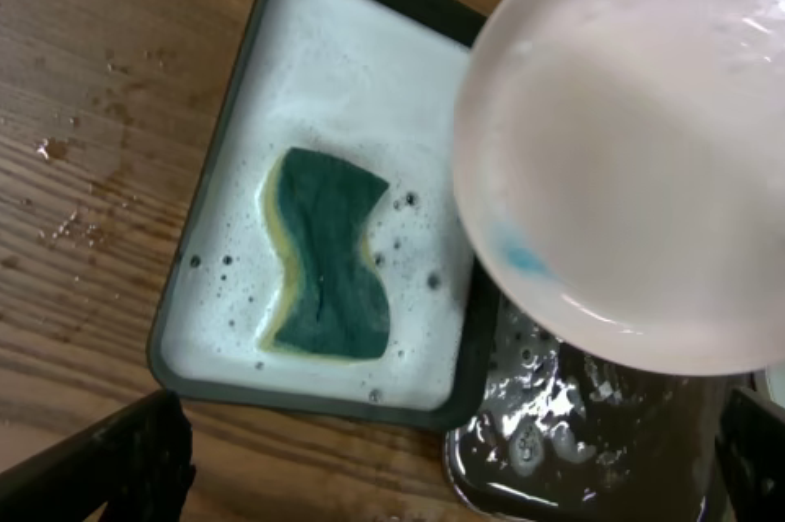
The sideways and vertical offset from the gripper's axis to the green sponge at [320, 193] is 7.5 cm left and 4.0 cm down.
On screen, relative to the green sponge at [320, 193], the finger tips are lower.
